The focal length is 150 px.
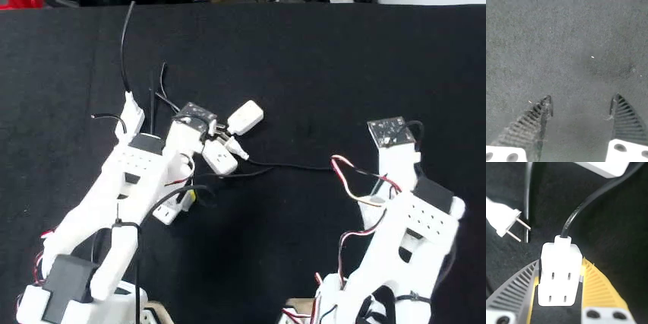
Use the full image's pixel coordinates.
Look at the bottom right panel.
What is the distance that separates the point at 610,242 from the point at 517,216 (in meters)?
0.09

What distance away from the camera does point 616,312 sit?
0.08 m

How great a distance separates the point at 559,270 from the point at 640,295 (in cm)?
10.5

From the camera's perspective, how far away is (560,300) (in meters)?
0.13

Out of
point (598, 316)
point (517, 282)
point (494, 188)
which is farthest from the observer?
point (494, 188)

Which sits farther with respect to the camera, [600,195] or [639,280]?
[639,280]

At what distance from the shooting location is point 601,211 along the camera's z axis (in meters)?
0.13

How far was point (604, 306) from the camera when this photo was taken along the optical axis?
0.273ft

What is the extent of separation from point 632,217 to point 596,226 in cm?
3.1

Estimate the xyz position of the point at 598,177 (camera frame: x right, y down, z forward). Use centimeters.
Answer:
(2.4, -5.0, 12.0)

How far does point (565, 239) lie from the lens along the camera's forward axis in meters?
0.12

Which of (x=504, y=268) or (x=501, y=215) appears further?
(x=504, y=268)

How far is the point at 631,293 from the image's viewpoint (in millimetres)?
169

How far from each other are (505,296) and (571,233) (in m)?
0.08

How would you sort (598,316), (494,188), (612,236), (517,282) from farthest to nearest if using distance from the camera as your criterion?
(612,236), (494,188), (517,282), (598,316)

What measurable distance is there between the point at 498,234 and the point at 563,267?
0.06 m

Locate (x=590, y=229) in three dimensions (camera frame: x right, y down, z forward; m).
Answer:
(0.021, -0.012, 0.137)

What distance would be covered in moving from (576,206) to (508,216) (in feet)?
0.18

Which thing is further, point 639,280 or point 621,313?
point 639,280

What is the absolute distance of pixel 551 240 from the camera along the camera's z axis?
137 millimetres

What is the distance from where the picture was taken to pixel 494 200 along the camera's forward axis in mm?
120

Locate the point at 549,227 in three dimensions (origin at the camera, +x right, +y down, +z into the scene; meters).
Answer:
(-0.015, -0.013, 0.132)

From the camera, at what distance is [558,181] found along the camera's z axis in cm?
11.9
